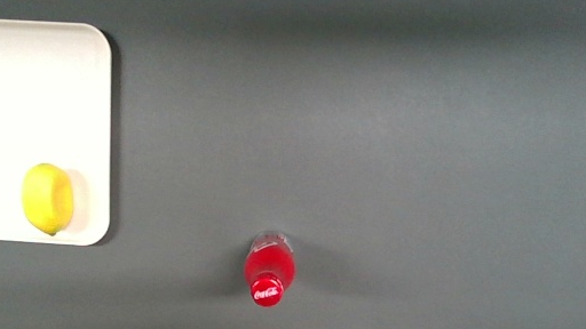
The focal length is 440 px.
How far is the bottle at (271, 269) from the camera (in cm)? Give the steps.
Physical size ≈ 5.2 cm
Edge pixels: (244, 269), (294, 269)
Size in pixels = 294 - 244 = 50 px
Distance from the camera = focal length * physical size / size in pixels = 440 * 5.2 / 50 = 45.8 cm
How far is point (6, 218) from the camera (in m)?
0.554
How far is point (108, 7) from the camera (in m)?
0.519
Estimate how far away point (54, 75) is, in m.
0.530
